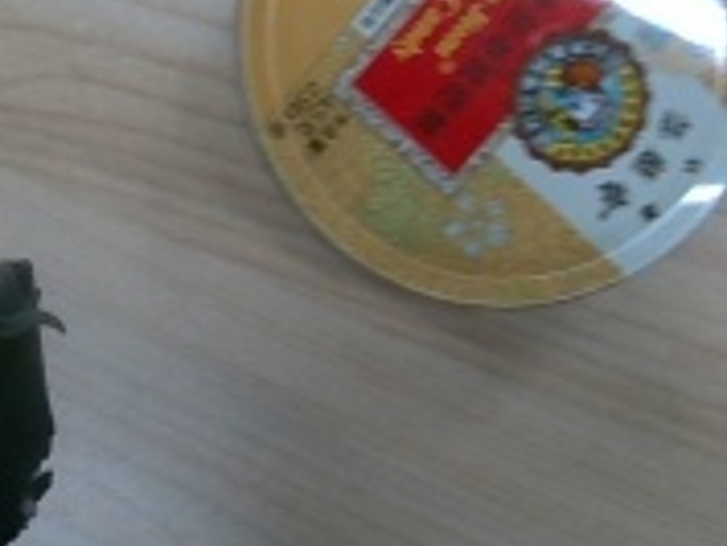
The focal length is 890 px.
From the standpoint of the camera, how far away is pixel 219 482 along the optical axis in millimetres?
146

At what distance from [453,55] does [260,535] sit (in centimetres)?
8.4

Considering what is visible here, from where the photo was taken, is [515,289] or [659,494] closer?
[515,289]

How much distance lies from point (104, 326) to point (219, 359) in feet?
0.062

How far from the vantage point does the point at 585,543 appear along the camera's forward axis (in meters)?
0.153

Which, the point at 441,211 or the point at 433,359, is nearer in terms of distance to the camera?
the point at 441,211

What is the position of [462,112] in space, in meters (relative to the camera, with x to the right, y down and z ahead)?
(0.013, -0.021, 0.114)

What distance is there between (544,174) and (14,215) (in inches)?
3.13

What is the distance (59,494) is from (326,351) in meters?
0.050

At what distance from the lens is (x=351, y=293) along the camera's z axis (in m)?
0.142

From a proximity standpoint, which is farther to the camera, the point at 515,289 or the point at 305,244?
the point at 305,244

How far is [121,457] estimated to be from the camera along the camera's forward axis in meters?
0.144

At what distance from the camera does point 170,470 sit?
0.475ft

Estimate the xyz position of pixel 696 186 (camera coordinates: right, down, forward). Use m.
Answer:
(0.044, -0.011, 0.118)

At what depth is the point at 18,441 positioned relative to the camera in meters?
0.086

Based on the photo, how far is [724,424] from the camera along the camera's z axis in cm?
15.0

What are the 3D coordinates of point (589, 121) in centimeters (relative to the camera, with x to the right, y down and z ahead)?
(2.9, -2.0, 11.5)

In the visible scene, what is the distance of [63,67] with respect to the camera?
0.132 meters

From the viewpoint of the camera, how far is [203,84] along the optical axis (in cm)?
13.4

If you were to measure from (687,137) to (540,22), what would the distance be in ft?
0.081
